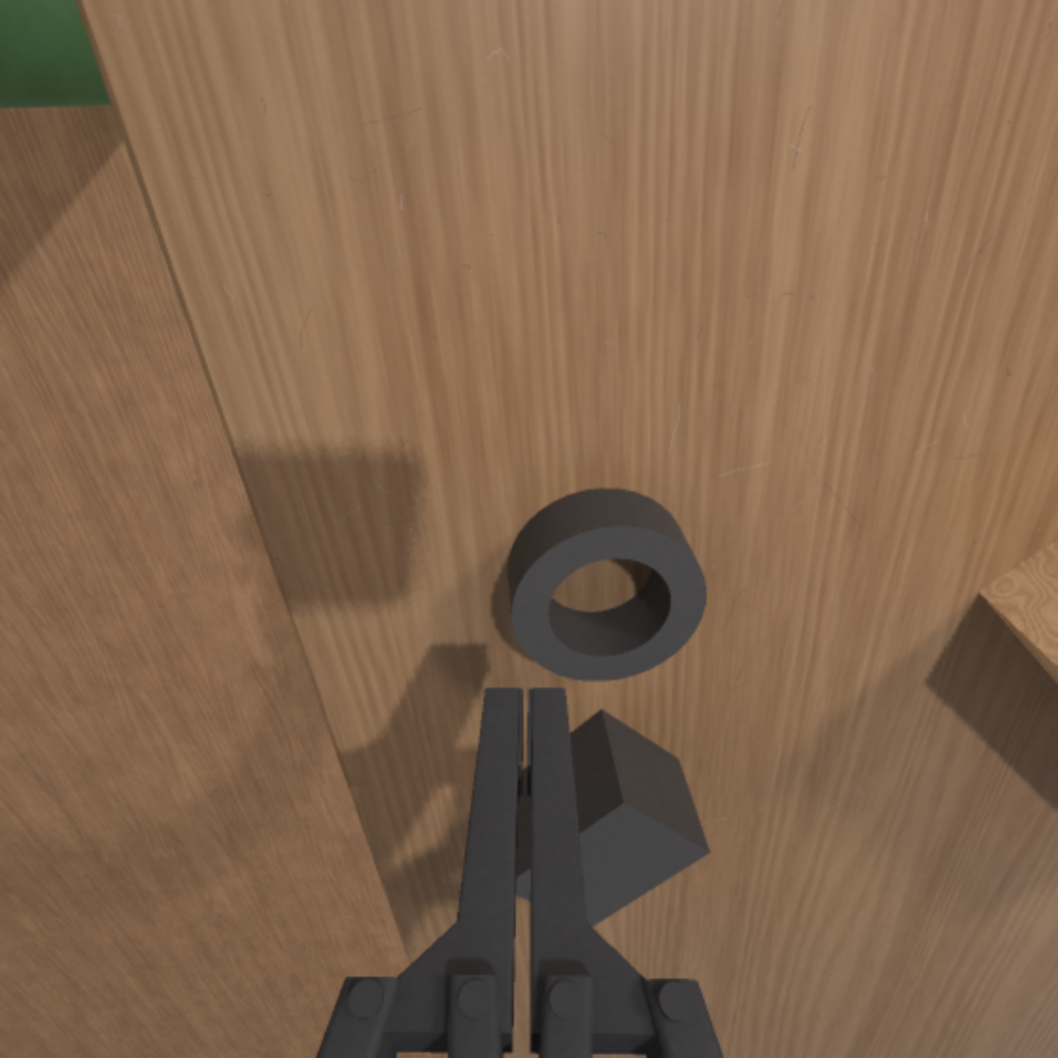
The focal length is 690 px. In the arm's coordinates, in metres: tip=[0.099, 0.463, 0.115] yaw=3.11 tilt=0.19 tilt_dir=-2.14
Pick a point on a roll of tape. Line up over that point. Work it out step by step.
Roll of tape: at (618, 628)
Spot straight below the gripper: (508, 551)
Offset right in the picture ≈ 0.031 m
Offset up in the picture ≈ -0.021 m
Picture right, in the arm's axes = (cos(yaw), sin(yaw)) = (cos(3.11), sin(3.11)) = (-1.000, 0.032)
Picture up, in the arm's axes = (-sin(yaw), cos(yaw)) = (-0.032, -1.000)
Move = offset right · picture right + offset up · picture up = 0.031 · (-1.000, 0.032) + (-0.021) · (-0.032, -1.000) = (-0.030, 0.022) m
Goal = tip + move = (0.099, 0.463) + (-0.030, 0.022) = (0.069, 0.485) m
Distance to move = √((-0.030)² + 0.022²) = 0.037 m
Already lined up (within 0.02 m)? 0.037 ≥ 0.02, so no
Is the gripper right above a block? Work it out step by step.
Block: at (622, 817)
Spot straight below the gripper: (508, 551)
Offset right in the picture ≈ 0.029 m
Offset up in the picture ≈ -0.069 m
Picture right, in the arm's axes = (cos(yaw), sin(yaw)) = (cos(3.11), sin(3.11)) = (-1.000, 0.032)
Picture up, in the arm's axes = (-sin(yaw), cos(yaw)) = (-0.032, -1.000)
Move = offset right · picture right + offset up · picture up = 0.029 · (-1.000, 0.032) + (-0.069) · (-0.032, -1.000) = (-0.027, 0.070) m
Goal = tip + move = (0.099, 0.463) + (-0.027, 0.070) = (0.072, 0.533) m
Distance to move = √((-0.027)² + 0.070²) = 0.075 m
Lined up (within 0.02 m)? 0.075 ≥ 0.02, so no
